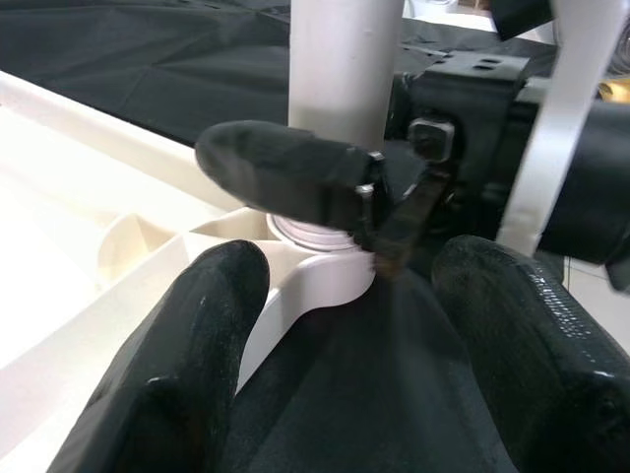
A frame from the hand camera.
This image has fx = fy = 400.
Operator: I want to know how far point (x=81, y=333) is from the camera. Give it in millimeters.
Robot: Maybe 115 millimeters.
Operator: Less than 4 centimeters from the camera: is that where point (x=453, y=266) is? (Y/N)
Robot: N.
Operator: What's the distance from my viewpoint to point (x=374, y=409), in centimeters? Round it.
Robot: Its depth is about 14 centimeters.
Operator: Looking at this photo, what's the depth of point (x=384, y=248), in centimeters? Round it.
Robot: Looks like 10 centimeters.
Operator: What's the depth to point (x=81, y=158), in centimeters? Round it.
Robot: 20 centimeters, roughly.
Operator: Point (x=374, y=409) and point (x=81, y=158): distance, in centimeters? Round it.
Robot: Around 18 centimeters.
